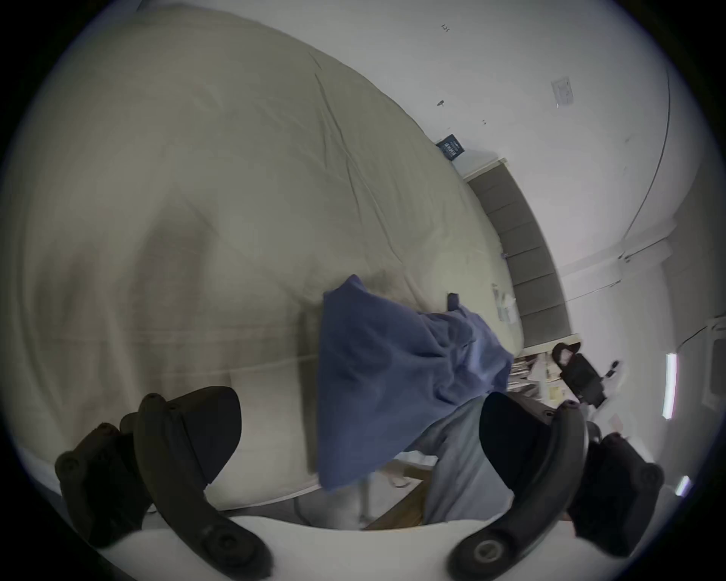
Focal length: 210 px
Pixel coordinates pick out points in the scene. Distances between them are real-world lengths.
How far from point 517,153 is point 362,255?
163.7 cm.
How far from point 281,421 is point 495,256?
104.9 cm.
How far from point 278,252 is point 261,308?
4.2 cm.
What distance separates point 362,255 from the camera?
20.4 cm.
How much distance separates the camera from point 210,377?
8.7 cm.
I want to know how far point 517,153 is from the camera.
102.5 cm.
